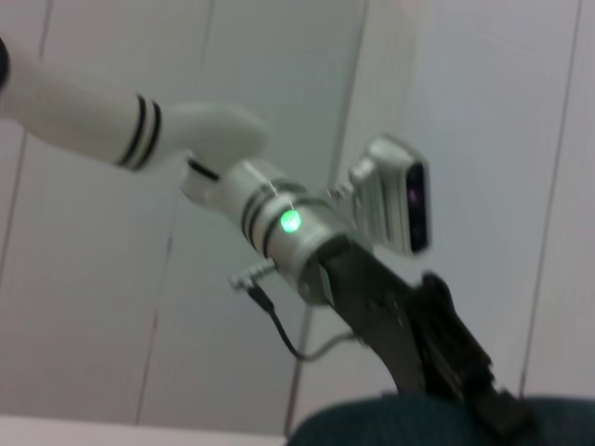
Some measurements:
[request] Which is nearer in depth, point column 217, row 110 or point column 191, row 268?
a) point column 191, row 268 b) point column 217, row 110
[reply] b
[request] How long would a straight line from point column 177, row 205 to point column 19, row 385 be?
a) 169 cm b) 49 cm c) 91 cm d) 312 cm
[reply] b
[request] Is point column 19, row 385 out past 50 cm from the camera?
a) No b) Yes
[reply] b
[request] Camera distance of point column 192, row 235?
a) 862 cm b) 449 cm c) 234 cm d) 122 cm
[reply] d
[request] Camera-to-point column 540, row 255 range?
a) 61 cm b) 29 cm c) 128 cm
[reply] a
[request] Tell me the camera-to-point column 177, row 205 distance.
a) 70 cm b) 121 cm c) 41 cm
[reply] b
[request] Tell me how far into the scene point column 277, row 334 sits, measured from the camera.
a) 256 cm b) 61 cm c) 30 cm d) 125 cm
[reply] d
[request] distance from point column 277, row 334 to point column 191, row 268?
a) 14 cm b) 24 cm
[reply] b
